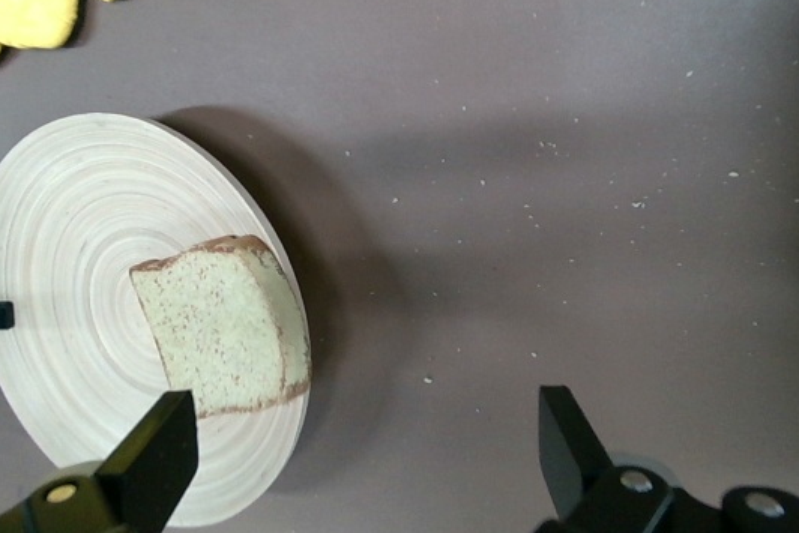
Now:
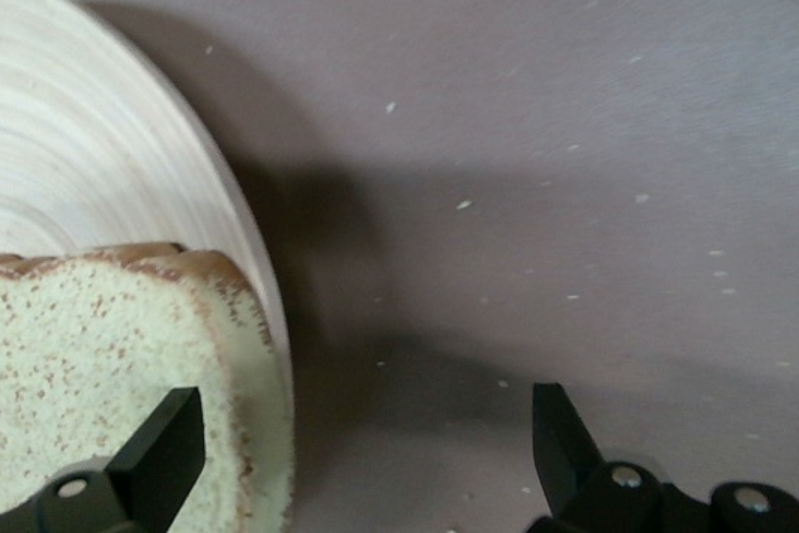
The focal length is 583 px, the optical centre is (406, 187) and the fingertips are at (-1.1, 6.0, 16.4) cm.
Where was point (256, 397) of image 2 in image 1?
[278, 299]
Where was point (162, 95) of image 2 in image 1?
[208, 162]
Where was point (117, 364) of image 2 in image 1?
[216, 300]
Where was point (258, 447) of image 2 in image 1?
[284, 322]
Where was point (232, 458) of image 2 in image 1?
[273, 329]
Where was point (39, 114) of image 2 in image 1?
[151, 181]
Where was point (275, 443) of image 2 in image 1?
[293, 320]
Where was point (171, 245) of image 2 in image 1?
[230, 236]
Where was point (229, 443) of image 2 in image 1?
[270, 322]
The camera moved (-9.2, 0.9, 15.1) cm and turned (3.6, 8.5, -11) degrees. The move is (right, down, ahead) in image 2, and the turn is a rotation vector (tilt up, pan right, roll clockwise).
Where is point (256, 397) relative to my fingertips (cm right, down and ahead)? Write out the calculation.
Same point in image 1: (278, 299)
Lens distortion: small
With the camera's turn undone = (278, 299) rotated by (-3.6, -8.5, 11) degrees = (157, 307)
Shift in x = 157 − 256 = -99 px
Pixels from centre = 157 − 406 = -249 px
Depth = (focal length × move right − pixels from centre × move ahead) ÷ shift = (583 × (-9.2) − (-249) × 15.1) ÷ (-99) = (-5363.6 − (-3759.9)) ÷ (-99) = -1603.7 ÷ (-99) = 16.2 cm
Right of the camera = (x − centre x) × depth ÷ focal length = (256 − 406) × 16.2 ÷ 583 = -4.2 cm
Down from the camera = (y − centre y) × depth ÷ focal length = (397 − 187) × 16.2 ÷ 583 = 5.8 cm
Offset = (right, down, depth) − fingertips = (-4.2, 5.8, 16.2) − (-1.1, 6.0, 16.4) = (-3.1, -0.2, -0.2) cm
If I closed now, would that point be between the fingertips? maybe
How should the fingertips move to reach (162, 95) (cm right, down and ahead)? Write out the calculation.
Same point in image 1: (208, 162)
Lens distortion: small
With the camera's turn undone = (208, 162) rotated by (-3.6, -8.5, 11) degrees = (112, 150)
Shift in y = 150 − 95 = 55 px
Pixels from centre = 150 − 187 = -37 px
Depth = (focal length × move down − pixels from centre × move ahead) ÷ shift = (583 × 0.9 − (-37) × 15.1) ÷ 55 = (524.7 − (-558.7)) ÷ 55 = 1083.4 ÷ 55 = 19.7 cm
Right of the camera = (x − centre x) × depth ÷ focal length = (162 − 406) × 19.7 ÷ 583 = -8.2 cm
Down from the camera = (y − centre y) × depth ÷ focal length = (95 − 187) × 19.7 ÷ 583 = -3.1 cm
Offset = (right, down, depth) − fingertips = (-8.2, -3.1, 19.7) − (-1.1, 6.0, 16.4) = (-7.1, -9.1, 3.3) cm
If I closed now, would that point be between the fingertips? no
